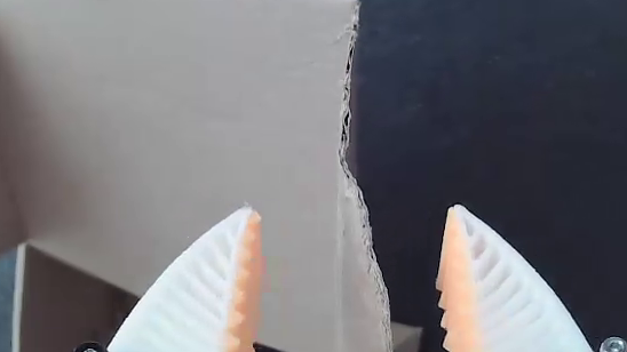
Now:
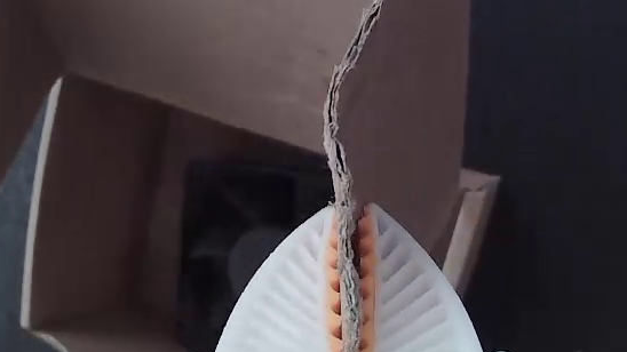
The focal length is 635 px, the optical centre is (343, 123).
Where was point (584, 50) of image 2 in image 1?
[533, 204]
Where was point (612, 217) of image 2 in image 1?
out of view
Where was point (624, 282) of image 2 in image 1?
out of view
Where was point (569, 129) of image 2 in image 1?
hidden
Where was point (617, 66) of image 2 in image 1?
[566, 218]
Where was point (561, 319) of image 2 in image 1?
out of view
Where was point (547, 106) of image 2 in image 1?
hidden
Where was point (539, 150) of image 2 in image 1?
hidden
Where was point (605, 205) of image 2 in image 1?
hidden
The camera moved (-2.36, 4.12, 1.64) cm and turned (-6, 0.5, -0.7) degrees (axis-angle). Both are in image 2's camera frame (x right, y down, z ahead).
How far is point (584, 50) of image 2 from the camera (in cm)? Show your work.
Match in image 1: (533, 204)
Lens distortion: too large to triangulate
Depth by eye ~ 26.2 cm
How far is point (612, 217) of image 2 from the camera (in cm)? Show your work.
Match in image 1: out of view, so can't triangulate
Depth by eye ~ 25.3 cm
